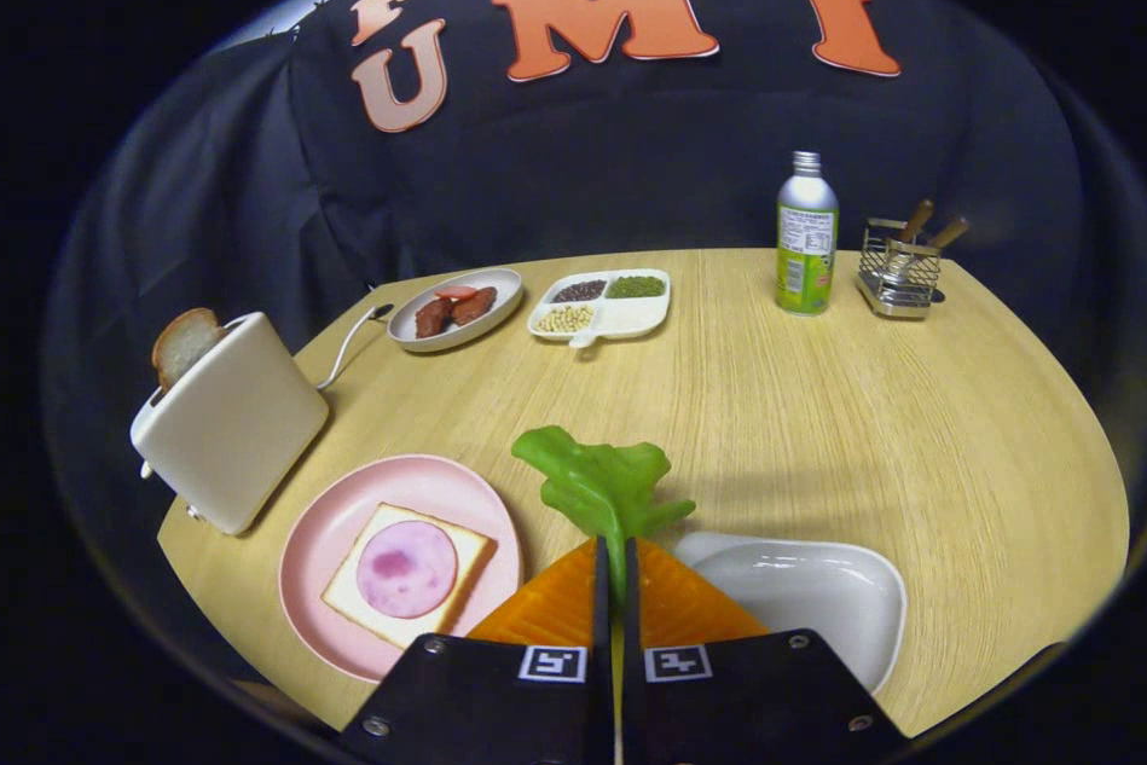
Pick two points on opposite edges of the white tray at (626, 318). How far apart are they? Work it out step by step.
Actual size ≈ 16.2 cm
Opposite edges: (529, 317), (668, 299)
Apparent size = √((668 - 529)² + (317 - 299)²) = 140 px
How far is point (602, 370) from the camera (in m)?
0.365
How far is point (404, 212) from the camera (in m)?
0.790
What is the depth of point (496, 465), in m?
0.294
